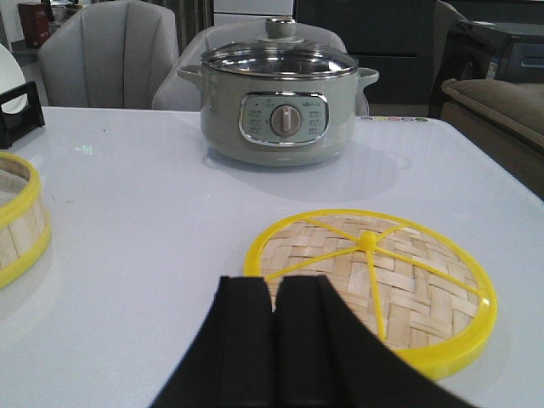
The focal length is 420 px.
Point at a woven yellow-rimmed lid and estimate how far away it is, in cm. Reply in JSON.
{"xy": [416, 289], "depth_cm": 34.2}
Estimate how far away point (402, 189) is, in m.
0.581
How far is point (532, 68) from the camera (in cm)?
167.0
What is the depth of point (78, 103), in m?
1.488
